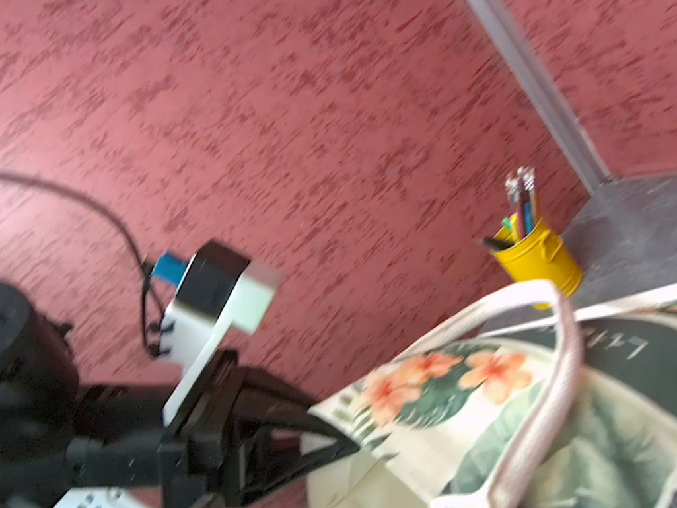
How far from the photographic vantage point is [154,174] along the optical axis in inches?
28.26

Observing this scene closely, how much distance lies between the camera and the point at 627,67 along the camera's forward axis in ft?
2.006

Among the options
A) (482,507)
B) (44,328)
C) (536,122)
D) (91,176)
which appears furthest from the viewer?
(536,122)

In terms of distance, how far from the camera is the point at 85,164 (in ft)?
2.317

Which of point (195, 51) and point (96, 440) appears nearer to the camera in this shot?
point (96, 440)

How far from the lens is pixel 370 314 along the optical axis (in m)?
0.771

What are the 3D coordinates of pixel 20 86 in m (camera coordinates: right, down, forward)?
(-0.395, -0.199, 0.692)

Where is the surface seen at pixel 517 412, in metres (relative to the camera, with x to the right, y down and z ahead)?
(0.090, 0.075, 0.208)

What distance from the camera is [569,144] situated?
2.630ft

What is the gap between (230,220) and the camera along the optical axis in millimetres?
735

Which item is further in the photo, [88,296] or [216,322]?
[88,296]

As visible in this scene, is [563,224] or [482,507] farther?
[563,224]

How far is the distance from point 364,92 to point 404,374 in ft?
1.848

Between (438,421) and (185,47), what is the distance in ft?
2.151

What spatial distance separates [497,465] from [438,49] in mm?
734

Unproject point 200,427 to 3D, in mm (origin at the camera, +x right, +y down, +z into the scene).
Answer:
(-70, 87, 257)

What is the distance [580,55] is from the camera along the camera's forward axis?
67.5cm

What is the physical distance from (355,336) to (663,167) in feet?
1.974

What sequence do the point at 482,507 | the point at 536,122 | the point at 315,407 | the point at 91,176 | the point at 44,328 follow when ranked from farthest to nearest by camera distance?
1. the point at 536,122
2. the point at 91,176
3. the point at 315,407
4. the point at 44,328
5. the point at 482,507

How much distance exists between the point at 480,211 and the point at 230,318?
63.4 centimetres

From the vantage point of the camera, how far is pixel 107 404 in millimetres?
289

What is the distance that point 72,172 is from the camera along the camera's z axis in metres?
0.704

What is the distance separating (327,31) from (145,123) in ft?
0.983
